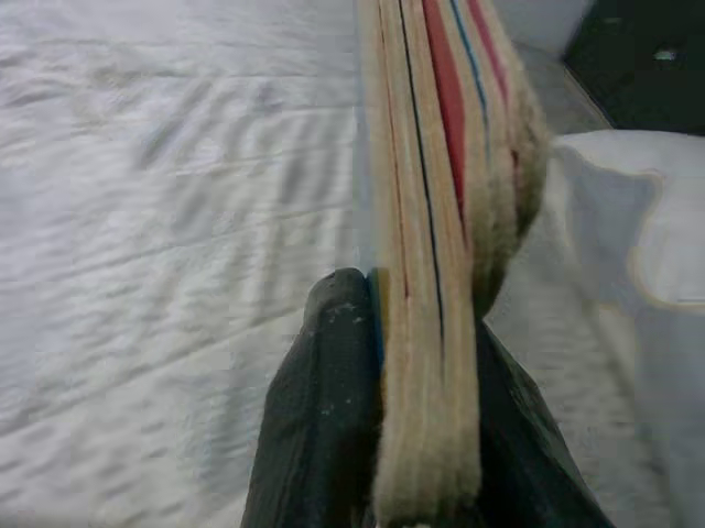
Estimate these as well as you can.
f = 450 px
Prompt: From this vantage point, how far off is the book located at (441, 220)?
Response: 66 millimetres.

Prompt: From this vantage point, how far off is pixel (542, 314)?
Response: 470 millimetres.

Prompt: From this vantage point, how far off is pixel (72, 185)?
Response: 390 millimetres.

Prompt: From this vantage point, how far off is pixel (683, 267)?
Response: 394 millimetres.

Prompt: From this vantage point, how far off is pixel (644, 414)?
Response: 376 millimetres.

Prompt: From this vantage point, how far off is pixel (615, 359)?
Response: 434 millimetres.

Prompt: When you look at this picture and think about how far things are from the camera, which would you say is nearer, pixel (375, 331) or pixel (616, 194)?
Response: Pixel (375, 331).

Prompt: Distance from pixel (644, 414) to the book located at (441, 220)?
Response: 410 millimetres.

